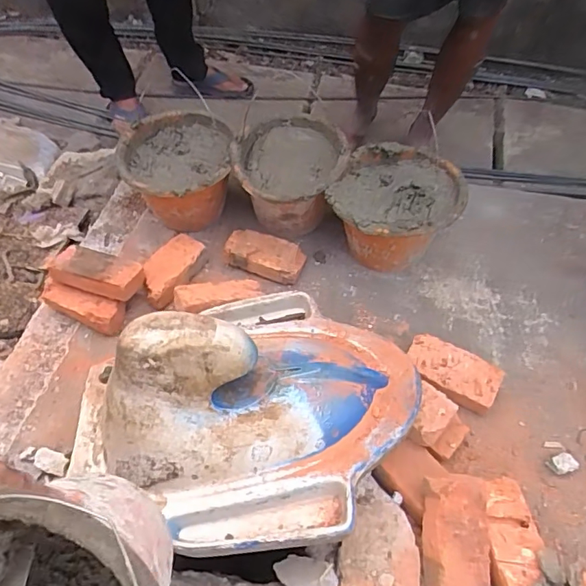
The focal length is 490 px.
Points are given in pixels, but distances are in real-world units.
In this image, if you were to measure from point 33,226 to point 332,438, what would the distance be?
0.911 m

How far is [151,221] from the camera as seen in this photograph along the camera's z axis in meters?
1.145

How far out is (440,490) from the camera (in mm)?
673

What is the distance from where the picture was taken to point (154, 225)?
3.741ft

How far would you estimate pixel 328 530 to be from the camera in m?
0.598

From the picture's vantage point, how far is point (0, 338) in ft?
3.376

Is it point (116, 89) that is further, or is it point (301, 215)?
point (116, 89)

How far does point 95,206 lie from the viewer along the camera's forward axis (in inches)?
48.42

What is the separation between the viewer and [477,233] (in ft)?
3.658

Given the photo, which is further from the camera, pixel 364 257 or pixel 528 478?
pixel 364 257

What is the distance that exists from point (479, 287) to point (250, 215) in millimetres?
536

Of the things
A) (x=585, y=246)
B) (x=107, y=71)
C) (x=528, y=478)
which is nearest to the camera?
(x=528, y=478)

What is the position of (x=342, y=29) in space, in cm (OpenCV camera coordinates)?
(18.8, -99.3, 186.0)

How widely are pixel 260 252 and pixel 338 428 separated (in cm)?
44.8

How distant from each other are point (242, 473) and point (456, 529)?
29.9 centimetres

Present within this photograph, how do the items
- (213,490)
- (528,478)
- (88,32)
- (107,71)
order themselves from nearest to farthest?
1. (213,490)
2. (528,478)
3. (88,32)
4. (107,71)

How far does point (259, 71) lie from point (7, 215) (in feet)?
3.552

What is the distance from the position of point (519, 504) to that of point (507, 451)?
10.8 centimetres

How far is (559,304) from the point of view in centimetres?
101.6

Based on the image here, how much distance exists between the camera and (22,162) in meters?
1.280

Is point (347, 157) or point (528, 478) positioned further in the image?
point (347, 157)

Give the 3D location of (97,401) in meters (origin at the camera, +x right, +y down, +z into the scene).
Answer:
(-0.306, 0.169, 0.773)

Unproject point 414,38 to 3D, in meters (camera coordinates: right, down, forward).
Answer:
(0.461, -0.969, 1.878)
